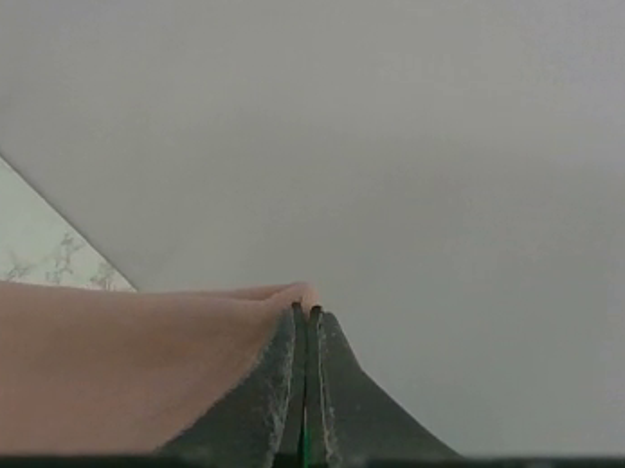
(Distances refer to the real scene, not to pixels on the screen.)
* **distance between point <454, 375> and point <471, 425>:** 6.3 cm
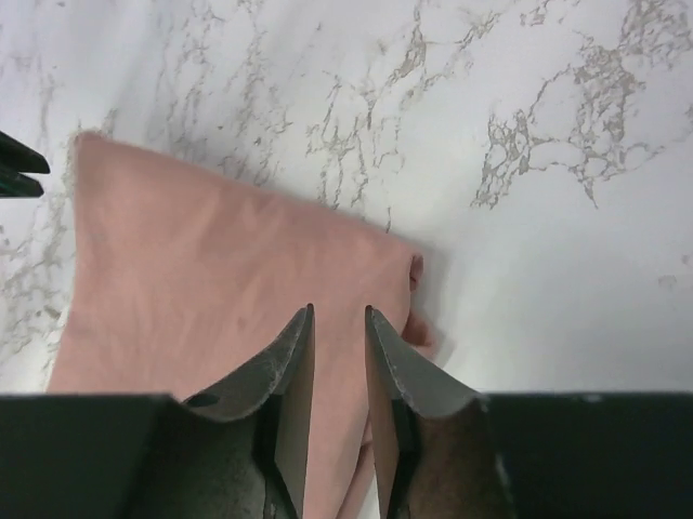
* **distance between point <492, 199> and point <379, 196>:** 6.2 cm
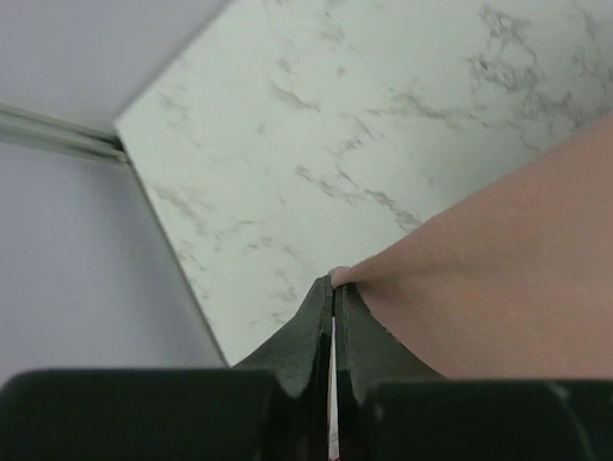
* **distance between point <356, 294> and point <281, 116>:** 42.0 cm
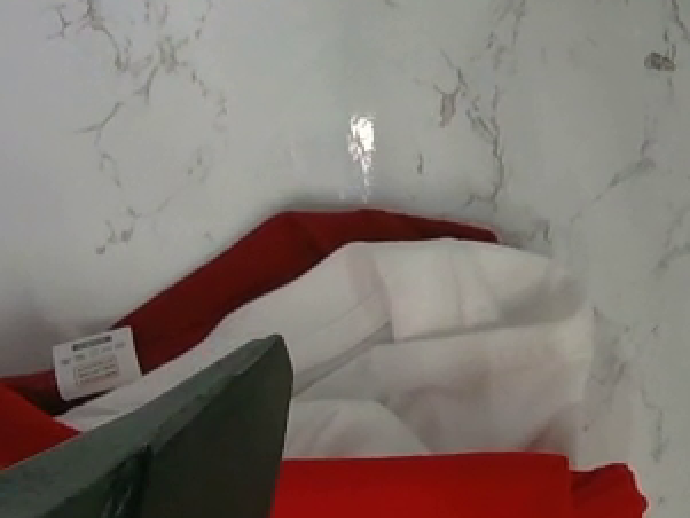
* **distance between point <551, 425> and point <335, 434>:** 7.0 cm
